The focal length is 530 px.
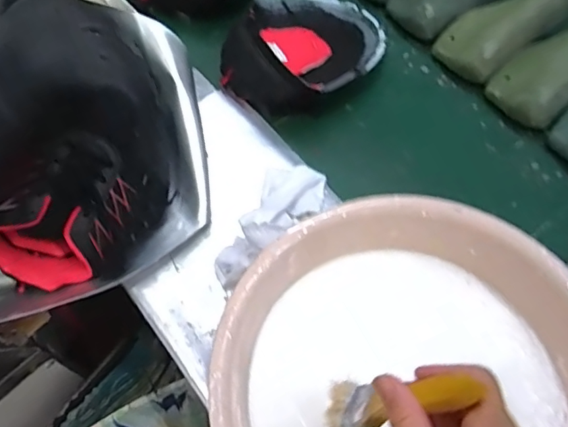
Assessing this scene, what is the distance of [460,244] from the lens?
48.8cm

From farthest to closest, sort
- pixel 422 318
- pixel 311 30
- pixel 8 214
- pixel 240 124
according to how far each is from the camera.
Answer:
pixel 311 30, pixel 240 124, pixel 422 318, pixel 8 214

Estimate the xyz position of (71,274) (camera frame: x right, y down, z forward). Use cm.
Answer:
(-21.4, 6.1, 51.6)

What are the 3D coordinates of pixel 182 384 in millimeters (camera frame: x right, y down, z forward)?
(-124, 208, 638)

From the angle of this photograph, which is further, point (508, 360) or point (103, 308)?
point (103, 308)

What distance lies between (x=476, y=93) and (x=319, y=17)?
0.246 metres

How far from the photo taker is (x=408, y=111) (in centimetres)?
71.5

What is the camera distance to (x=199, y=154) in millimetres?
606

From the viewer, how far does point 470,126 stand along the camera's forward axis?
28.02 inches

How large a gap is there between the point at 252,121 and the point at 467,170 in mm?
276

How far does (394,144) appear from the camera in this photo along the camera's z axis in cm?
68.7

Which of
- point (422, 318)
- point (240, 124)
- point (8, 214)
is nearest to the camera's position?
point (8, 214)

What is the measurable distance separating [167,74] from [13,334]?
0.333 m

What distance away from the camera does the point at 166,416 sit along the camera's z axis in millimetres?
594

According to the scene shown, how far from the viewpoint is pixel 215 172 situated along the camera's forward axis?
2.104 ft

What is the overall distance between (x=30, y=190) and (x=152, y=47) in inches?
9.40

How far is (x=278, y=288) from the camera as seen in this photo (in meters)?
0.477

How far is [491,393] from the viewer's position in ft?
0.971

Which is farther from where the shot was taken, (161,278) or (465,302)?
(161,278)

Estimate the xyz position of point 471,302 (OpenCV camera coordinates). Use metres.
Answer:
(0.173, 0.083, 0.509)

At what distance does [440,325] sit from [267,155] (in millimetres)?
278

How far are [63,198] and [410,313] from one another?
35.3cm

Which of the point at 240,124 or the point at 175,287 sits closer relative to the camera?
the point at 175,287
